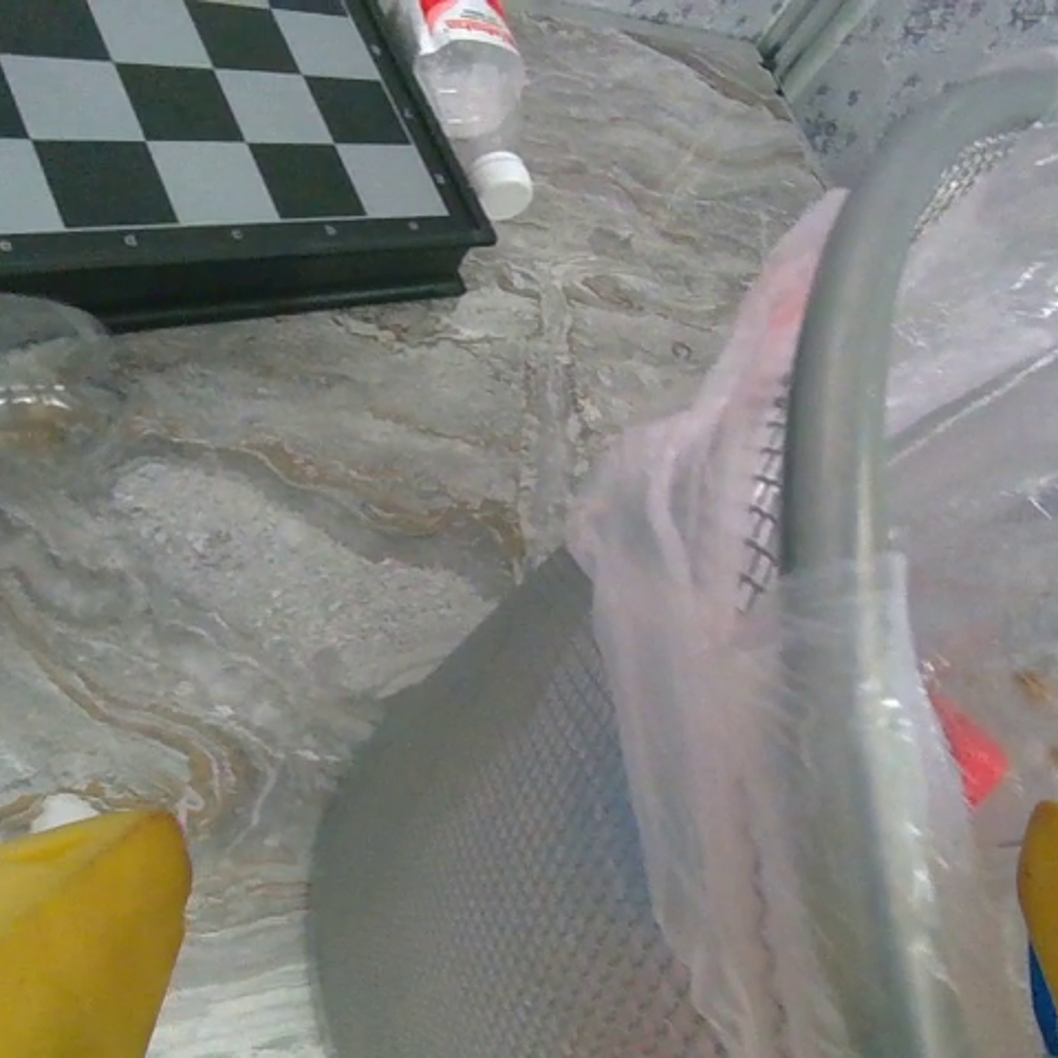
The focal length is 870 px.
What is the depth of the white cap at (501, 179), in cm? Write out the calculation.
Real size ~ 3.2 cm
Edge pixels: (490, 152), (516, 215)
Size in the image = sqrt((516 - 490)**2 + (215 - 152)**2) = 68 px
Depth = focal length * real size / size in the image = 870 * 3.2 / 68 = 40.9 cm
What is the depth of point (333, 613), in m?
0.339
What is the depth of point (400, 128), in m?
0.406
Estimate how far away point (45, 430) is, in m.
0.308
